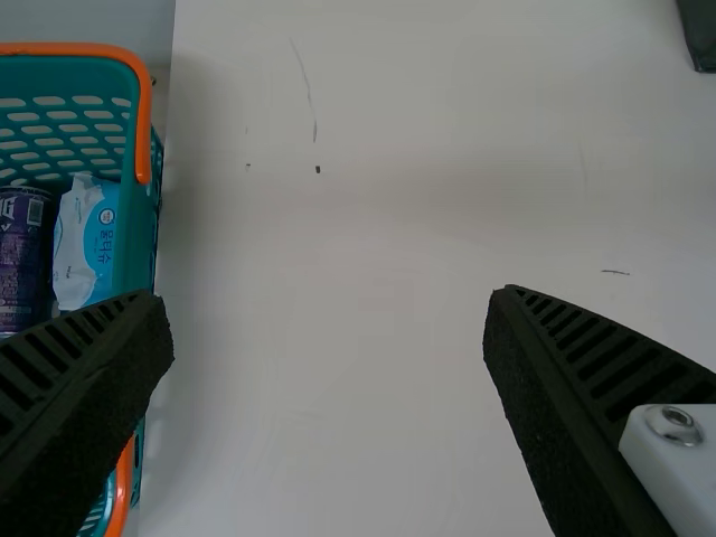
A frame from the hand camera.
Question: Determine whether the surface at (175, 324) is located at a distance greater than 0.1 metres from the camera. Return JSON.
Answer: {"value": true}

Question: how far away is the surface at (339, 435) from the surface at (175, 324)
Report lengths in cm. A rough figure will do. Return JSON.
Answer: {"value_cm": 15}

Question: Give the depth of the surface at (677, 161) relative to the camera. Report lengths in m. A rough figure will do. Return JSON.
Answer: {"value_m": 0.38}

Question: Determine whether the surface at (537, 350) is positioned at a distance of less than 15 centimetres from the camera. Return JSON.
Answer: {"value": true}

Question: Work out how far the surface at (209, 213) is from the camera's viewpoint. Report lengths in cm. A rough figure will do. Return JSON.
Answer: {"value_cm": 35}

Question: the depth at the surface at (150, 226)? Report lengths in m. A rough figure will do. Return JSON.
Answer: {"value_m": 0.32}

